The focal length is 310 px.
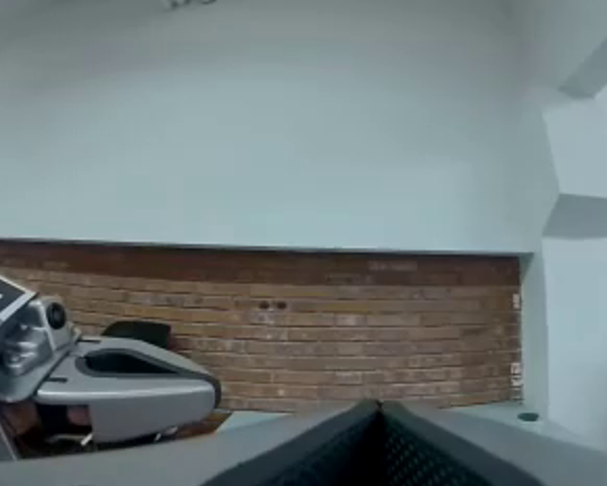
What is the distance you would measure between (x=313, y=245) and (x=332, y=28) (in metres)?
1.074

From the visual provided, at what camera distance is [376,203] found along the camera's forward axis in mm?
1178

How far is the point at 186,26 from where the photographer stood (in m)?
1.477

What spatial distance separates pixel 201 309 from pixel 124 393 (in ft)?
4.024

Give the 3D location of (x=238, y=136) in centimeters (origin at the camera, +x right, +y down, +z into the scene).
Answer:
(-27.8, -43.9, 130.1)

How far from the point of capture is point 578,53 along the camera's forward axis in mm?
814

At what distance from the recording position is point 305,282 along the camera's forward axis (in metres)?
1.295

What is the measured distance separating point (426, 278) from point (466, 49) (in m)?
1.164

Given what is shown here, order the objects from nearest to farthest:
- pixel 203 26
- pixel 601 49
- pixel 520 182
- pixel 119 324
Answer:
pixel 601 49, pixel 520 182, pixel 119 324, pixel 203 26

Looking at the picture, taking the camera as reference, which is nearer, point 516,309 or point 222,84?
point 516,309

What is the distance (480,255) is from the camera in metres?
1.222

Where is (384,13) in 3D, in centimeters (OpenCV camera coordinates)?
(36.0, -118.0, 135.7)

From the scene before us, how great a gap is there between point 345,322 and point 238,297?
44.8 cm

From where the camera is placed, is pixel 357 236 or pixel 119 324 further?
pixel 119 324

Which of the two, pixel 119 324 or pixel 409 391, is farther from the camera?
pixel 119 324

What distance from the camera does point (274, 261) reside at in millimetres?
1327

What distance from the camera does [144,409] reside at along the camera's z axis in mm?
166

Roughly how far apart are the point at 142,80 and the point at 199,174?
0.653 metres

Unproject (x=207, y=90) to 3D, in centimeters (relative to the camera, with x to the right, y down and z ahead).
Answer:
(-45.5, -67.9, 136.8)

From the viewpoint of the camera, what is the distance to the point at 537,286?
104.3 cm

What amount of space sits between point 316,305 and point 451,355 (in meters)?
0.605

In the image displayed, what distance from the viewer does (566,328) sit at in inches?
36.97

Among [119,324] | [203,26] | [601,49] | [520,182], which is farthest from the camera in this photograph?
[203,26]
